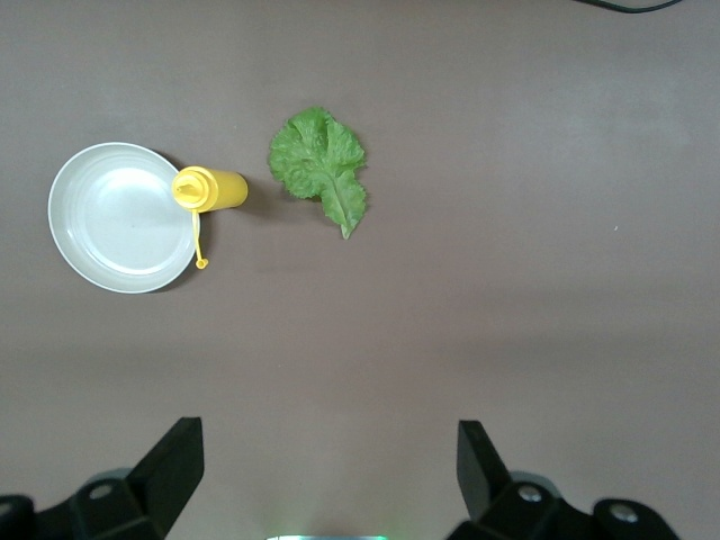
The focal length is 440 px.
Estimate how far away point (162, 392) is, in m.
0.659
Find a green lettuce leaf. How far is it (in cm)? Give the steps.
Position in the image: (316, 158)
Opposite edges: (281, 129), (365, 198)
Apparent size = sqrt((365 - 281)^2 + (198 - 129)^2) = 109 px
Physical size: about 14.2 cm
Depth = focal length * physical size / apparent size = 440 * 14.2 / 109 = 57.3 cm
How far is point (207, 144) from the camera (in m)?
0.583
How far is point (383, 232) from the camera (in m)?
0.605
